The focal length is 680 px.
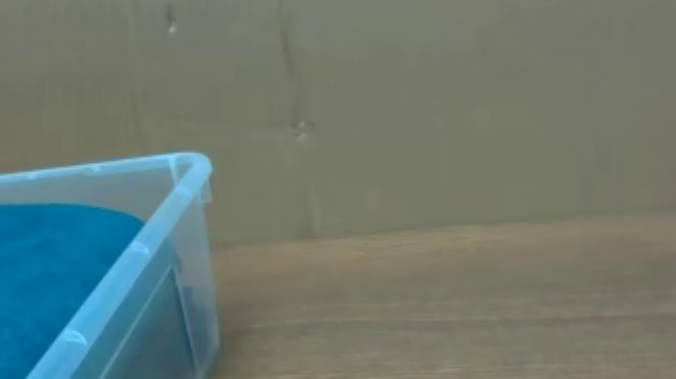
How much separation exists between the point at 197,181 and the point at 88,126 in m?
0.258

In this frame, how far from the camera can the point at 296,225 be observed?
0.653 meters

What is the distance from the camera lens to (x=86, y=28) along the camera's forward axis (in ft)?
1.995

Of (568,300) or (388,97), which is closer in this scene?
(568,300)

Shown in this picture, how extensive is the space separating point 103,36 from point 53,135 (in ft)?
0.359

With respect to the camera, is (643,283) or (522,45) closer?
(643,283)

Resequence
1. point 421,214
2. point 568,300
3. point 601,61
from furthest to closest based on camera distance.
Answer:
1. point 421,214
2. point 601,61
3. point 568,300

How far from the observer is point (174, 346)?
385 millimetres

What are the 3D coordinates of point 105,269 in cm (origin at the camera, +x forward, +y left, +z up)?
(36.6, 12.9, -4.4)

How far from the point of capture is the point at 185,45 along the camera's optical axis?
607 millimetres

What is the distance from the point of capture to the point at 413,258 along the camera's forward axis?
23.13 inches

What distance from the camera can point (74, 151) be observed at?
0.645m

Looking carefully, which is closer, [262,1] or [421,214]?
[262,1]

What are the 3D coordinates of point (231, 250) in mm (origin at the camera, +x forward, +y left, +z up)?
(656, 105, -60)

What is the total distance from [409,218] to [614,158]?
0.185 m

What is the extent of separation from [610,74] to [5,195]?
0.490 meters

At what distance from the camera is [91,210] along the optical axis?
17.05 inches

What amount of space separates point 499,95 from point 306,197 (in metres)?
0.193

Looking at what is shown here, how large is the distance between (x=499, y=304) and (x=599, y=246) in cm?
12.2

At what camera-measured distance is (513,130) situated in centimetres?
61.0

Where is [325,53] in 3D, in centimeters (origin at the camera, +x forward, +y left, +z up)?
(60.2, 1.2, 11.6)

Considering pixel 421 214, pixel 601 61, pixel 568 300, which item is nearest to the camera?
pixel 568 300

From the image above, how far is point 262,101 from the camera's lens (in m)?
0.619
